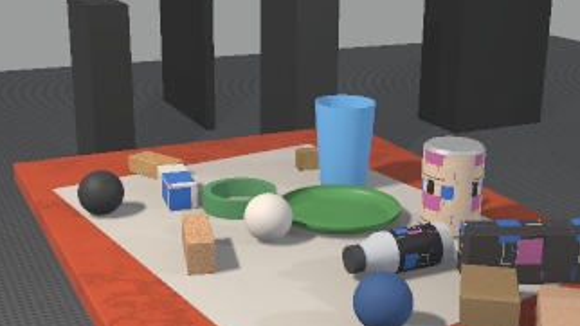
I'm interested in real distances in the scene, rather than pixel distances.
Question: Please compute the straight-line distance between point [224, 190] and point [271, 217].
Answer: Approximately 7 inches.

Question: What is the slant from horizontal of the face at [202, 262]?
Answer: Approximately 90°.

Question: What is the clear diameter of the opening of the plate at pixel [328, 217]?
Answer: Approximately 6 inches.

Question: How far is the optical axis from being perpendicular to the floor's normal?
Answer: Approximately 17°.

